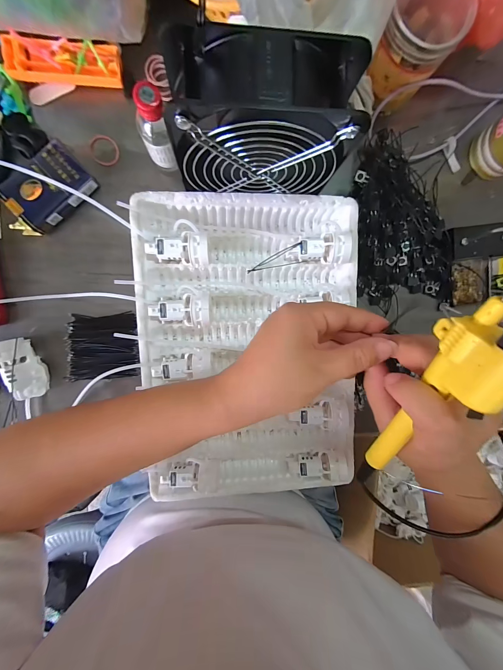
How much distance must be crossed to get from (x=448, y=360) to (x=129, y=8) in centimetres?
40.8

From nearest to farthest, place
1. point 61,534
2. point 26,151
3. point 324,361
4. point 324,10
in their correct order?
point 324,361 < point 324,10 < point 26,151 < point 61,534

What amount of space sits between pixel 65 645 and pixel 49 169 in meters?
0.396

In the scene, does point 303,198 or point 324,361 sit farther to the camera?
point 303,198

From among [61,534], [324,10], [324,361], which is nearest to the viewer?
[324,361]

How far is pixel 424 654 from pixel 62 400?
15.98 inches

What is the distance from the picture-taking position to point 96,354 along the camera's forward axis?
318 millimetres

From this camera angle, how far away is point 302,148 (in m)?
0.218

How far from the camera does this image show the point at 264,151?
22.7cm

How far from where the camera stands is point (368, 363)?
7.44 inches

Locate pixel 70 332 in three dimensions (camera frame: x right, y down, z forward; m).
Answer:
(-0.209, -0.002, 0.309)

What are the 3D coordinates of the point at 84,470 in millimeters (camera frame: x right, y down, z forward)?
(-119, 97, 189)

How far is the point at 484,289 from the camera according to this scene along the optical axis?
363 mm

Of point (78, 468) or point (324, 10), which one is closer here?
point (78, 468)

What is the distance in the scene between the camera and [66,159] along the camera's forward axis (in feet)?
0.916

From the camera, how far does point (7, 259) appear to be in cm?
30.6

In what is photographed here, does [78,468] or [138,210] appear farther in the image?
[138,210]

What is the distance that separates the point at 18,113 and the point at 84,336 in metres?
0.235

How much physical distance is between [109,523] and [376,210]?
1.965ft

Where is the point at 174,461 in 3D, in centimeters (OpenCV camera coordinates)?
(-9.1, 15.2, 31.7)

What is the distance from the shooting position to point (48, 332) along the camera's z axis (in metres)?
0.315

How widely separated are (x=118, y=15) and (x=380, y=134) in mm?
289

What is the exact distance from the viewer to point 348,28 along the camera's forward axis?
0.224 m
